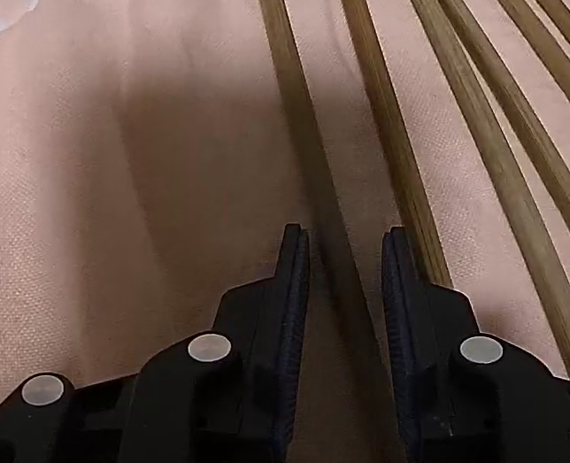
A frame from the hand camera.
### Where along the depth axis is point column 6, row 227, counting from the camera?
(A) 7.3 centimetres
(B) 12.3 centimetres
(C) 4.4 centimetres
B

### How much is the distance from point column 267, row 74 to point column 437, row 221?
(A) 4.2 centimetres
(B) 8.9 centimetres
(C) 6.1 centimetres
C

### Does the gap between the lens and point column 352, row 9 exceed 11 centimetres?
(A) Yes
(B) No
A

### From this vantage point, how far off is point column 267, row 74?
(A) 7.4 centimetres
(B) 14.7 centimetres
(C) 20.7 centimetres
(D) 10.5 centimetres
B

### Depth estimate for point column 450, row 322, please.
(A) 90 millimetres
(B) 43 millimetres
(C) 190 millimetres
A

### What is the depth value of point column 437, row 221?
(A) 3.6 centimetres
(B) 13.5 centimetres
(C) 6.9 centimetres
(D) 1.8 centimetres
B

